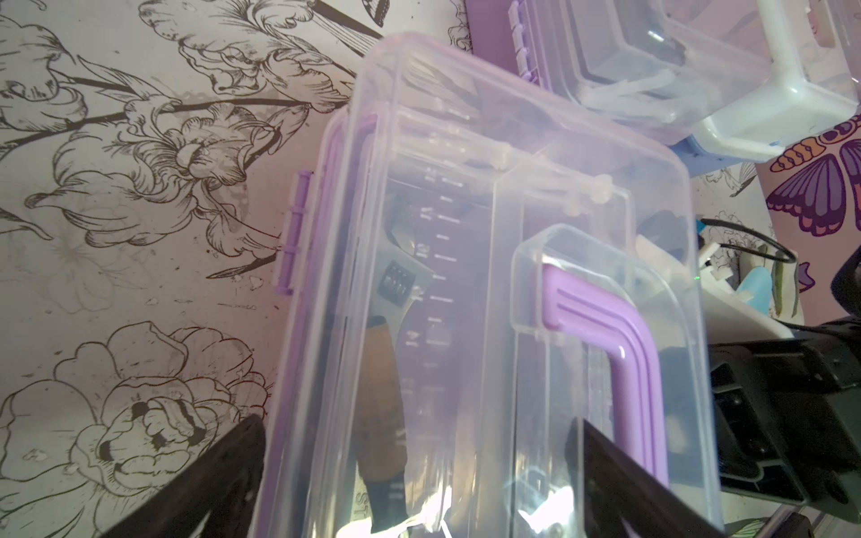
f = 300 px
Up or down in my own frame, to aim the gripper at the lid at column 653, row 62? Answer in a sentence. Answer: In the tool frame, the vertical direction toward the lid at column 653, row 62 is up.
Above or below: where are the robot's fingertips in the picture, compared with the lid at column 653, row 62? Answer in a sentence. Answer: In the picture, the robot's fingertips are below the lid at column 653, row 62.
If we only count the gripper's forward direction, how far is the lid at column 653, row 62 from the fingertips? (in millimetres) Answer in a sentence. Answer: Moving straight along its axis, the tool tip reaches the level of the lid at column 653, row 62 after 136 millimetres.
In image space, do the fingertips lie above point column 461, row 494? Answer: Yes.
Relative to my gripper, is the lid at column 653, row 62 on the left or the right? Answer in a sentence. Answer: Horizontally, the lid at column 653, row 62 is offset from the gripper to the right.
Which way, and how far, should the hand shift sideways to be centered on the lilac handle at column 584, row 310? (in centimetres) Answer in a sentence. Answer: The TCP must translate sideways to align with the lilac handle at column 584, row 310, by 6.0 centimetres to the right.
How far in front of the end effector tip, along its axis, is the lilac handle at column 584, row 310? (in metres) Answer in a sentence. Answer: The forward distance from the fingertips along the approach axis to the lilac handle at column 584, row 310 is 0.027 metres.
